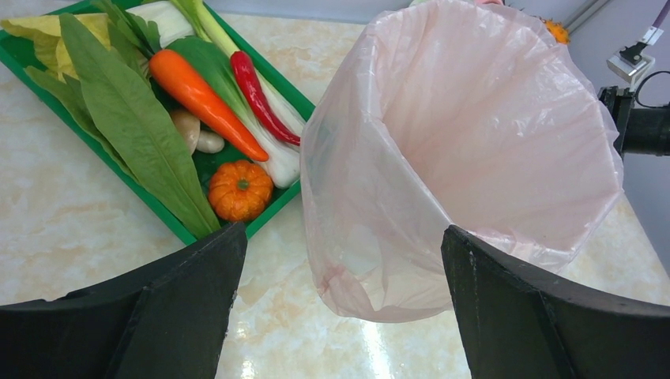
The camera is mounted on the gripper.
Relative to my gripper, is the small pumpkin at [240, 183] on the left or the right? Left
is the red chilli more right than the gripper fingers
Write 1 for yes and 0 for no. 0
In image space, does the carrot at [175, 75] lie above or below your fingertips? Above
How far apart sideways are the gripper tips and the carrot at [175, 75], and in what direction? Left by 19.0cm
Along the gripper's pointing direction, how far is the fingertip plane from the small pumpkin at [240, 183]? About 19.0cm
